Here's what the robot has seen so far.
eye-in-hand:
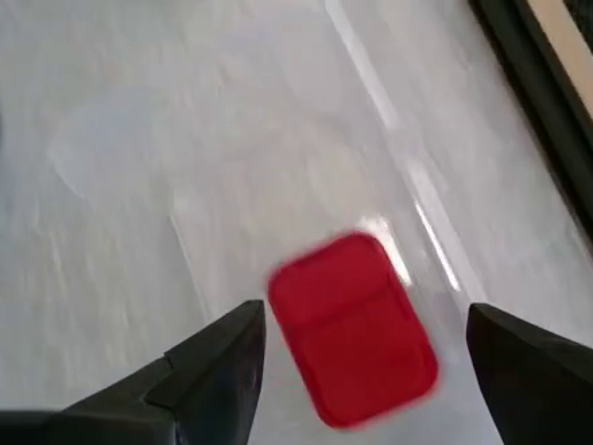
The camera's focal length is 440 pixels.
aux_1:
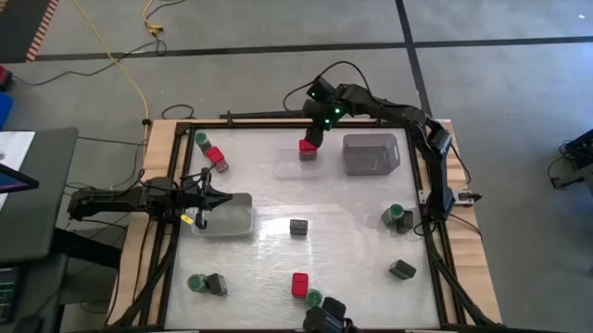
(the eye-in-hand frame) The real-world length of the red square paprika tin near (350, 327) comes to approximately 2.5 in.
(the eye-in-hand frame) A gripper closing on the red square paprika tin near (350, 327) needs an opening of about 1.8 in.
